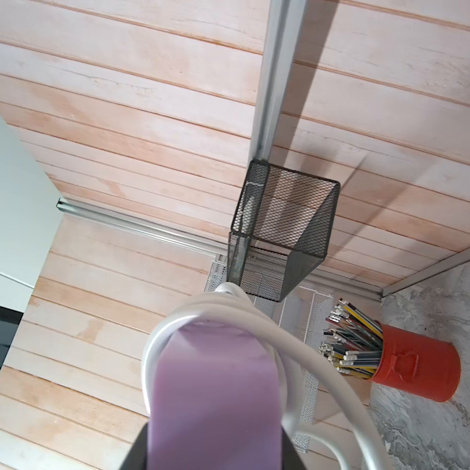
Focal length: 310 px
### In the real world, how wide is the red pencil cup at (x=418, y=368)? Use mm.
116 millimeters.

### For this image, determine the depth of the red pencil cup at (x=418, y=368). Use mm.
475 millimeters.

